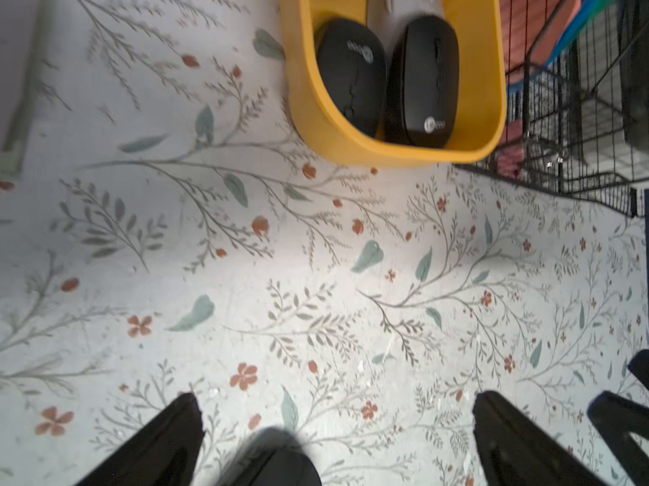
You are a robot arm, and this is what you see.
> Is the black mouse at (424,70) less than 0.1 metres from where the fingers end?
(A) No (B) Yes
(A)
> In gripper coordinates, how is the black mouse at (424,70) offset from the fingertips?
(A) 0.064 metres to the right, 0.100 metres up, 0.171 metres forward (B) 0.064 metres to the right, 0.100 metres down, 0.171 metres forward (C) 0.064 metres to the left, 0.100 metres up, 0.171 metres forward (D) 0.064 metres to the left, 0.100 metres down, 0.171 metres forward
(A)
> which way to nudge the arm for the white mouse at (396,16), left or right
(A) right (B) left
(A)
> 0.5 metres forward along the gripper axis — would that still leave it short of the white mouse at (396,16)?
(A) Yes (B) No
(B)
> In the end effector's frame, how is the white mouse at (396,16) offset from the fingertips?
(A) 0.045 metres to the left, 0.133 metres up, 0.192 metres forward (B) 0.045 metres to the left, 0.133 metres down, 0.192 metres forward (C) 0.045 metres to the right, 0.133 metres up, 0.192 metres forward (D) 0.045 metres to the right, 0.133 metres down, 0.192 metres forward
(C)
